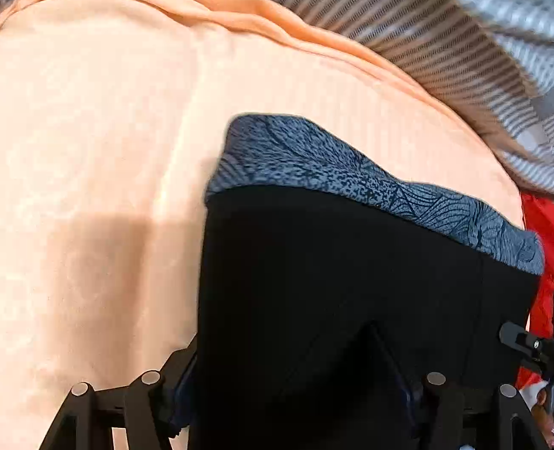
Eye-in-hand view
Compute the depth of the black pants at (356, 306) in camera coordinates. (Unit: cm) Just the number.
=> 9.9
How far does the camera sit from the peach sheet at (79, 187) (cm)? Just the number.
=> 13.3
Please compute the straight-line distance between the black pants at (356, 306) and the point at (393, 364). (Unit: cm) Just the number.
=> 2.9
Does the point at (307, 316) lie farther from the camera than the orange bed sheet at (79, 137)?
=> No.
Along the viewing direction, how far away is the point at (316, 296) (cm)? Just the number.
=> 9.4
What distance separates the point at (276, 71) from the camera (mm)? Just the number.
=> 209
